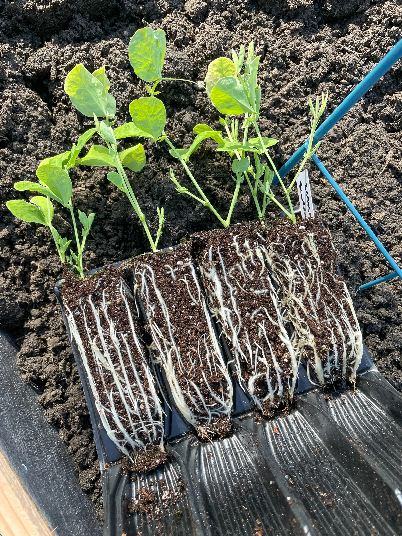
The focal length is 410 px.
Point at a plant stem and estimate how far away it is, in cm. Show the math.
Position in the image: (277, 175)
Edge pixels: (253, 120), (295, 223)
Size in pixels = sqrt((295 - 253)^2 + (223 - 120)^2) = 111 px
Physical size ≈ 7.3 cm
Distance from the camera = focal length * physical size / size in pixels = 410 * 7.3 / 111 = 27.0 cm
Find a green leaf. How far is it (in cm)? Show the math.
Position in the image: (147, 53)
Edge pixels: (147, 81), (148, 28)
Size in pixels = sqrt((148 - 147)^2 + (81 - 28)^2) = 53 px
Physical size ≈ 3.1 cm
Distance from the camera = focal length * physical size / size in pixels = 410 * 3.1 / 53 = 24.0 cm
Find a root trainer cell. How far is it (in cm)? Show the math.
Position in the image: (185, 340)
Edge pixels: (158, 253), (216, 433)
Size in pixels = sqrt((216 - 158)^2 + (433 - 253)^2) = 189 px
Physical size ≈ 11.7 cm
Distance from the camera = focal length * physical size / size in pixels = 410 * 11.7 / 189 = 25.4 cm
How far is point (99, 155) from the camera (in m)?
0.25
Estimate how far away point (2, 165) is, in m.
0.28
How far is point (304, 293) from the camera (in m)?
0.26
